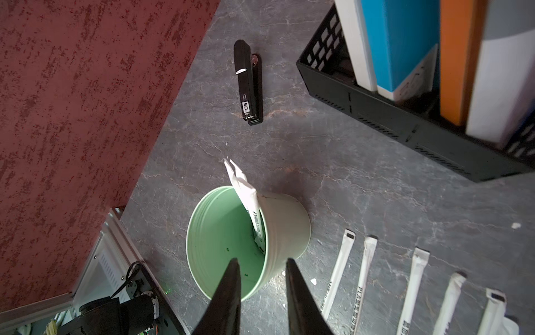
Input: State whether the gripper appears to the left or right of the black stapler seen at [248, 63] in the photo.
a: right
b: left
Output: a
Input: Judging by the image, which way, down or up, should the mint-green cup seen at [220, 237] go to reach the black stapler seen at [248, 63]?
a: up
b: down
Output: a
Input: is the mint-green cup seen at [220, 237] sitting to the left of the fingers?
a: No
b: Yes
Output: b
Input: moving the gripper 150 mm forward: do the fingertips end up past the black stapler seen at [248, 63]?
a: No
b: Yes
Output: a
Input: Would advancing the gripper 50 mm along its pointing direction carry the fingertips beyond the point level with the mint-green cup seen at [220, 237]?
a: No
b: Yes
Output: a
